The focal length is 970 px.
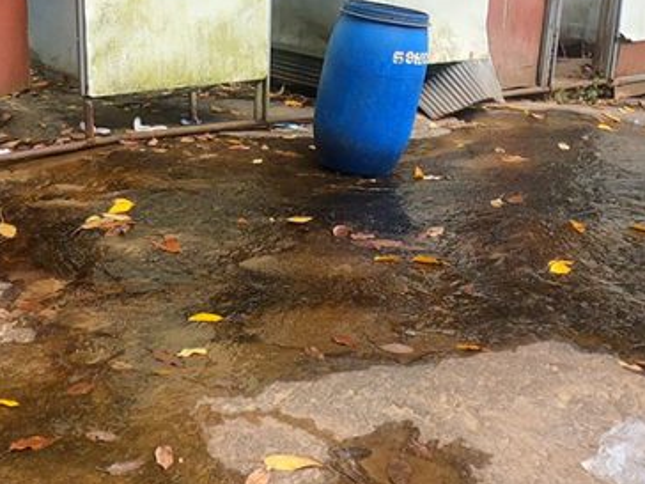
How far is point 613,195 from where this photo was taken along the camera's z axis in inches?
254

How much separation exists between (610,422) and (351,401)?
2.95 feet

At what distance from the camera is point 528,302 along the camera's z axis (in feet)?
15.0

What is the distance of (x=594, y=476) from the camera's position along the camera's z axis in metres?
3.20

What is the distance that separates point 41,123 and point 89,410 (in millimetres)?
4277

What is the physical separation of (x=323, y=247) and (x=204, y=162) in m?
1.70

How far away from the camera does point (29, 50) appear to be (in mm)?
6220

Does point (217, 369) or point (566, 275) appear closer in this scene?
point (217, 369)

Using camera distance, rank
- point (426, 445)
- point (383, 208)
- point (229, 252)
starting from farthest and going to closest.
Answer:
point (383, 208) > point (229, 252) > point (426, 445)

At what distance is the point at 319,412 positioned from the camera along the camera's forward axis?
11.2ft

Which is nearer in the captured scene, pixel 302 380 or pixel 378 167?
pixel 302 380

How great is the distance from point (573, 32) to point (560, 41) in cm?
27

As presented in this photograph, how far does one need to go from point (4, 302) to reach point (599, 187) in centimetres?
410

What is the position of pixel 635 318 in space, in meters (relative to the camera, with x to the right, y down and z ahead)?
(1.36, 0.34, 4.48)

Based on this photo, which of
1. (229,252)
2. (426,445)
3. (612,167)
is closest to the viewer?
(426,445)

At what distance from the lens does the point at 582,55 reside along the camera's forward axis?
33.5 feet

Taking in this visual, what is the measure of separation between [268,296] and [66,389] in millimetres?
1199

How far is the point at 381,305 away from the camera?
4387mm

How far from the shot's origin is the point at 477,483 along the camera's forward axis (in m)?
3.12

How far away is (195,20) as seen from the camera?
6.57 metres

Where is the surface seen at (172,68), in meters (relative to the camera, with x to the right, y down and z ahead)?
(-1.03, -1.19, 6.56)

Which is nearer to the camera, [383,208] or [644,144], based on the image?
[383,208]

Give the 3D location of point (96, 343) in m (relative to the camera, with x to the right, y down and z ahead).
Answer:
(-0.91, 0.41, 3.82)
